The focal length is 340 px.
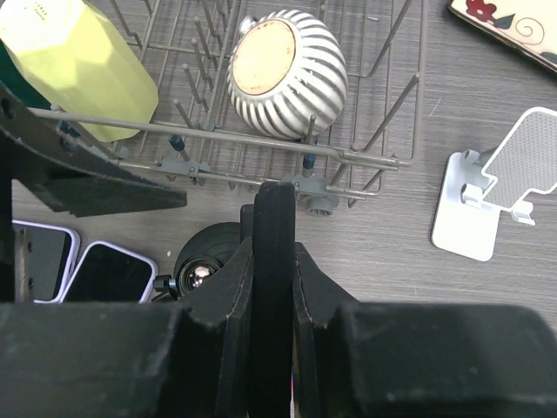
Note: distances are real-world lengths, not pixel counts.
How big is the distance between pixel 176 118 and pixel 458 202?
0.319 m

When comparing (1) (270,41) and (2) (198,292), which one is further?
(1) (270,41)

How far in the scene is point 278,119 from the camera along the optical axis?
264 mm

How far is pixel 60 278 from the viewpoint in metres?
0.329

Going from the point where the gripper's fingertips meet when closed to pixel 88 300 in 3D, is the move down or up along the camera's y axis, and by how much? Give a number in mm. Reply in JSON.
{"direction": "down", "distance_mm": 70}

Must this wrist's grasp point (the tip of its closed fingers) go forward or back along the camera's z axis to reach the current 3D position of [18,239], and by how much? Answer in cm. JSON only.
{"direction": "forward", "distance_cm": 2.8}

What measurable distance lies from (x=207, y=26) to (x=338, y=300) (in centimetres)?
40.2

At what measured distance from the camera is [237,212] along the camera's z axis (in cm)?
35.9

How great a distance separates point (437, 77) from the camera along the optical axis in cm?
39.8

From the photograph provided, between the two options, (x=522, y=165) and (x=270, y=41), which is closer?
(x=270, y=41)

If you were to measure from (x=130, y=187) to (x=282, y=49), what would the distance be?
5.85 inches

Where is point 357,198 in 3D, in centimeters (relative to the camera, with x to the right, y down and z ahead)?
(6.3, -0.9, 28.0)

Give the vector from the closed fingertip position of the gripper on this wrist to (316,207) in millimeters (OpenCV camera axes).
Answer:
(38, -19, 178)

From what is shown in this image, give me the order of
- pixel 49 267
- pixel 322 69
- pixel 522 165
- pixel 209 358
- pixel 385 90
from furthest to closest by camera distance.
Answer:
pixel 385 90
pixel 49 267
pixel 522 165
pixel 322 69
pixel 209 358

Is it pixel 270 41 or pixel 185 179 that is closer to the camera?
pixel 270 41

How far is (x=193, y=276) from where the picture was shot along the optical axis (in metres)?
0.176

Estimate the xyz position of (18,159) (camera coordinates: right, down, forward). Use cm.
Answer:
(-10.8, -2.0, 14.0)

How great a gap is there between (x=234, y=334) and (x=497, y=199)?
0.327 meters

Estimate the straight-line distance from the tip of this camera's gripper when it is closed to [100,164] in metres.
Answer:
0.101

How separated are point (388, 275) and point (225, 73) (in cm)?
28.5

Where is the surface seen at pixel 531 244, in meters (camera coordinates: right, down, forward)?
(0.272, 0.039, 0.365)

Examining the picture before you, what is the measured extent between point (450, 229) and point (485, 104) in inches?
6.26

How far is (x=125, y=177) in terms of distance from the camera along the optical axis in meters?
0.183

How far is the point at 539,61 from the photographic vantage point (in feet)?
1.270

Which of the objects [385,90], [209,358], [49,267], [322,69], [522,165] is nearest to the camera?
[209,358]

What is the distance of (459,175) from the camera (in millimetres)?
368

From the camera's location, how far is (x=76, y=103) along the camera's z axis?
262 millimetres
